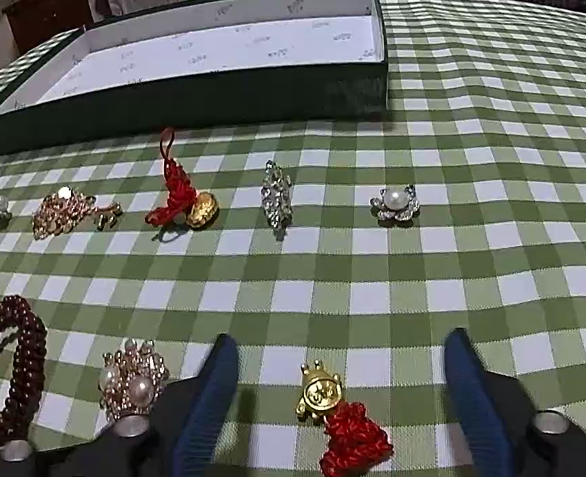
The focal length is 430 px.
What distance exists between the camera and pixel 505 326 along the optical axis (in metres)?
0.135

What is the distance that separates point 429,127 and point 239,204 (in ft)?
0.382

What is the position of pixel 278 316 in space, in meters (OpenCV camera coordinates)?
(-0.005, 0.028, 0.153)

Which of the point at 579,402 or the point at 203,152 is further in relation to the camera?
the point at 203,152

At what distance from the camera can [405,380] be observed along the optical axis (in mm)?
129

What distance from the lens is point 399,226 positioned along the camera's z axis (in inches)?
6.94

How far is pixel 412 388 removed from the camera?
126 millimetres

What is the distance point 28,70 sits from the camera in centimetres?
33.1

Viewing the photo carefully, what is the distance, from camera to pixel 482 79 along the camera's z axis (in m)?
0.257

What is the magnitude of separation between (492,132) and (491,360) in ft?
0.469

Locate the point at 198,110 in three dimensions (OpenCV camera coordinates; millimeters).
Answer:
(-59, -76, 244)

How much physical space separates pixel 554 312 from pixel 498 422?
0.084 m

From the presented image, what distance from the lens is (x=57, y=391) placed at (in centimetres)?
14.0

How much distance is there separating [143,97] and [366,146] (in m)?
0.139

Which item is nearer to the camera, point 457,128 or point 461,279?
point 461,279

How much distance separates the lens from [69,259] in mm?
189

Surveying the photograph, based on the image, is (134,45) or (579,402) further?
(134,45)

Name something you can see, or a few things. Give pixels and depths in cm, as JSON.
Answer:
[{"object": "crystal clip", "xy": [278, 195], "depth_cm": 19.2}, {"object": "red knot", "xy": [340, 416], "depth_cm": 11.4}]
